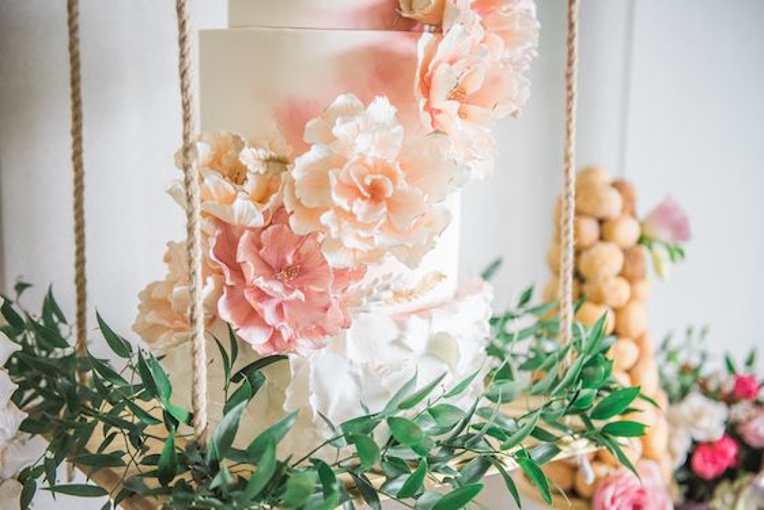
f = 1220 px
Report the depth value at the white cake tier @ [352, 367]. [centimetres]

~95.8 centimetres

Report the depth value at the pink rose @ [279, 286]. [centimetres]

~93.0 centimetres

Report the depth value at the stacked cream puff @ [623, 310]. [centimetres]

~136.0 centimetres

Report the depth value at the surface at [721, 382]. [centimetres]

~158.9 centimetres

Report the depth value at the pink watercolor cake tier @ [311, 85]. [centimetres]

~96.6 centimetres

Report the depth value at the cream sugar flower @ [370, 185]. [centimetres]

~92.4 centimetres

